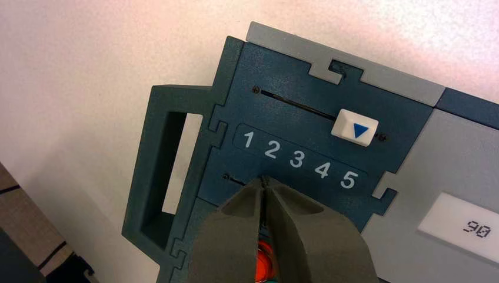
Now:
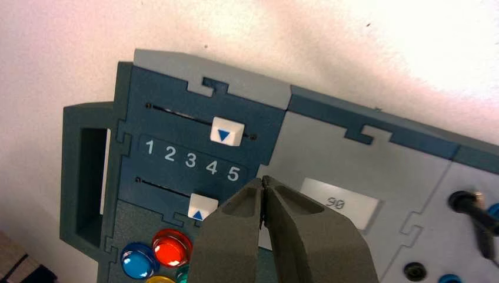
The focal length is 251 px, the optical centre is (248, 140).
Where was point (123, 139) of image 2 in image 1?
[217, 127]
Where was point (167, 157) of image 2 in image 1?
[267, 153]
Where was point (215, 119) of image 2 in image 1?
[342, 112]
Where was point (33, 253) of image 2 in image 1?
[72, 243]
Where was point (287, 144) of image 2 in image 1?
[426, 149]
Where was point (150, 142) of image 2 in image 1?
[250, 134]
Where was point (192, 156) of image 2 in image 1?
[300, 154]
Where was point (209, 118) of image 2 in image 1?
[331, 110]
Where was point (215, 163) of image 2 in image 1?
[327, 164]
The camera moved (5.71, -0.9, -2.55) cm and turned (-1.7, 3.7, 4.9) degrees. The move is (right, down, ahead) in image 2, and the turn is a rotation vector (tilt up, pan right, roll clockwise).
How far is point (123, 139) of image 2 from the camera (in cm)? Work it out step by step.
In image 1: (217, 127)
Lens distortion: small
With the camera's turn undone = (217, 127) rotated by (1.7, -3.7, -4.9) degrees = (199, 123)
Disparity in x = 199 - 123 = 76 px
Pixels from centre = 199 - 248 = -49 px
Depth = (focal length * move right - pixels from centre * move ahead) / disparity = (251 * 5.71 - (-49) * (-2.55)) / 76 = (1433.21 - 124.95) / 76 = 1308.26 / 76 = 17.2 cm
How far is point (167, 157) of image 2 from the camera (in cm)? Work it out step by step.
In image 1: (267, 153)
Lens distortion: small
With the camera's turn undone = (267, 153) rotated by (1.7, -3.7, -4.9) degrees = (251, 145)
Disparity in x = 251 - 167 = 84 px
Pixels from centre = 251 - 248 = 3 px
Depth = (focal length * move right - pixels from centre * move ahead) / disparity = (251 * 5.71 - 3 * (-2.55)) / 84 = (1433.21 - (-7.65)) / 84 = 1440.86 / 84 = 17.2 cm
